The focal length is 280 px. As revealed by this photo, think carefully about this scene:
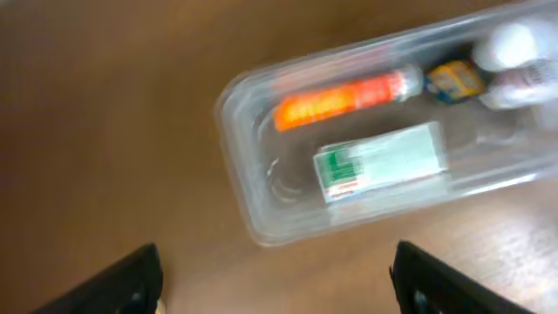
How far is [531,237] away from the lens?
30.7 cm

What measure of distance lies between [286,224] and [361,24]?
246 mm

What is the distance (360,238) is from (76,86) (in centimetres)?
39.4

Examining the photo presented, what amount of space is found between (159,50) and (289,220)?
25.9 cm

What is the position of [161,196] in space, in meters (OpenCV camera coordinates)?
(-0.143, 0.047, 0.342)

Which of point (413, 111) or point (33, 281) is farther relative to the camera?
point (33, 281)

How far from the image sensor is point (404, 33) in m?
0.319

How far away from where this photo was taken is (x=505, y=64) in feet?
0.790

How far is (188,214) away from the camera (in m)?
0.338

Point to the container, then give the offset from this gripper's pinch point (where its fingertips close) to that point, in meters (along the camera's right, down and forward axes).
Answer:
[228, 113], offset (-0.060, -0.086, 0.241)

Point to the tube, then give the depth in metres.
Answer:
[343, 98], 0.301 metres

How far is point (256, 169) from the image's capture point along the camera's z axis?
333 mm

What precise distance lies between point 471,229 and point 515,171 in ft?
0.265

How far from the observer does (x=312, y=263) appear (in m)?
0.326

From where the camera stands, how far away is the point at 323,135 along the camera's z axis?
1.072 feet

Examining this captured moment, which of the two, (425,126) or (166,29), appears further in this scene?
(166,29)

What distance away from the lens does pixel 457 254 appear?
1.026 feet

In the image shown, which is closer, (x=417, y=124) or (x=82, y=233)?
(x=417, y=124)

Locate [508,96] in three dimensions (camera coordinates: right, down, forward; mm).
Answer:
(217, -59, 266)
